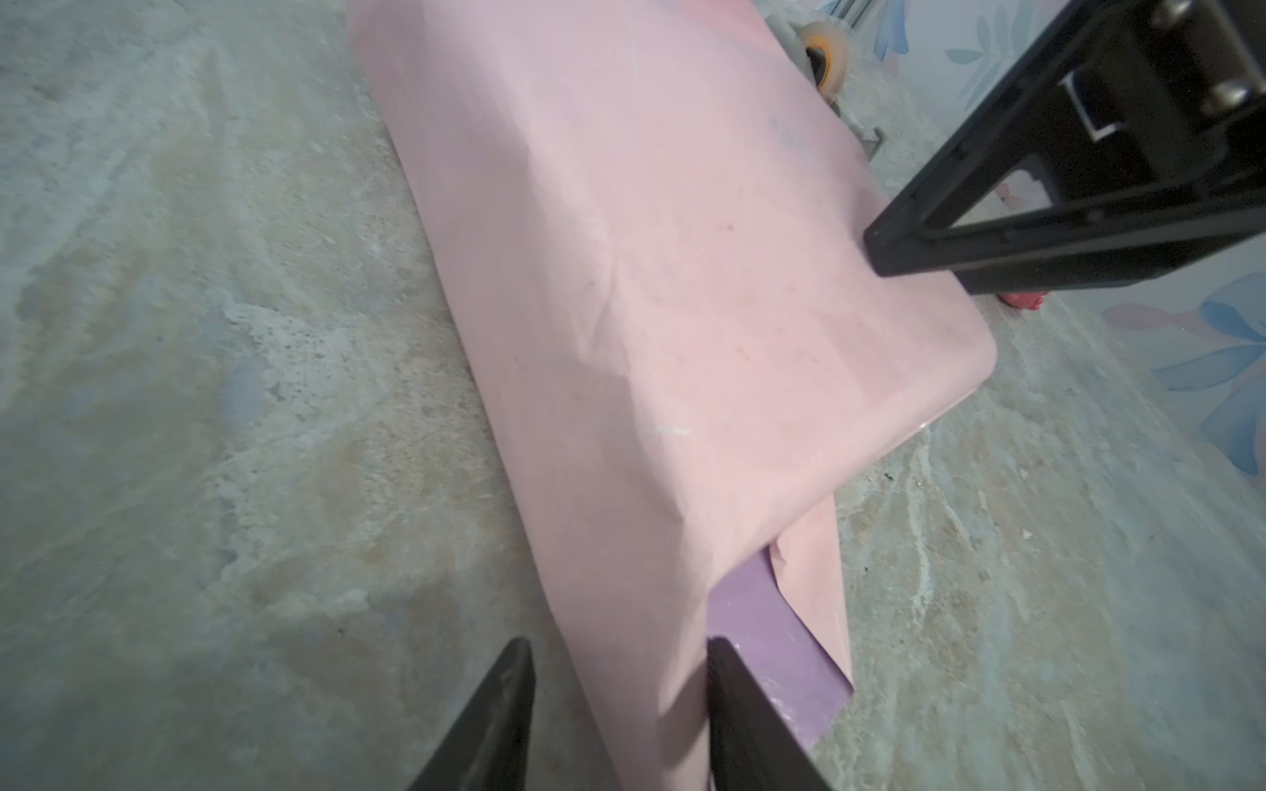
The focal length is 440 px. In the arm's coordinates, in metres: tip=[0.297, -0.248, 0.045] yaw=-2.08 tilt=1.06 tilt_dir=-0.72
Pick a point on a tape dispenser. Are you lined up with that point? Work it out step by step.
Tape dispenser: pixel (821, 55)
Where the gripper would land if lowered vertically: (619, 662)
Error right in the image: about 0.134 m
Error up in the image: about 0.332 m
Image right, in the arm's axes = (cos(yaw), sin(yaw)) = (cos(-2.08), sin(-2.08)) = (-0.487, -0.873)
Image up, in the arm's axes = (-sin(yaw), cos(yaw)) = (0.873, -0.487)
Move = error right * image right + error up * image up = 0.134 * (-0.487, -0.873) + 0.332 * (0.873, -0.487) = (0.225, -0.279) m
Target = tip + move = (0.297, -0.248) + (0.225, -0.279) = (0.522, -0.527) m
Distance to move = sqrt(0.225^2 + (-0.279)^2) = 0.358 m
Lined up (within 0.02 m)? 0.358 >= 0.02, so no
